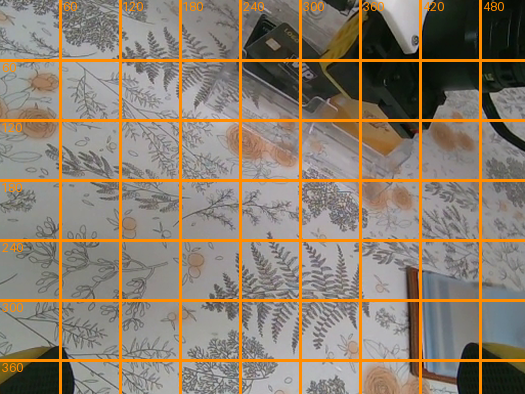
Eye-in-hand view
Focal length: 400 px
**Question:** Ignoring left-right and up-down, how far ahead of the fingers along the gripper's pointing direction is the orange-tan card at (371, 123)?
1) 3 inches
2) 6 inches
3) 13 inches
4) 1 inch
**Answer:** 3)

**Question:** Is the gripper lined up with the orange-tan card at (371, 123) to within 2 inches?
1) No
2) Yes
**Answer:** 1)

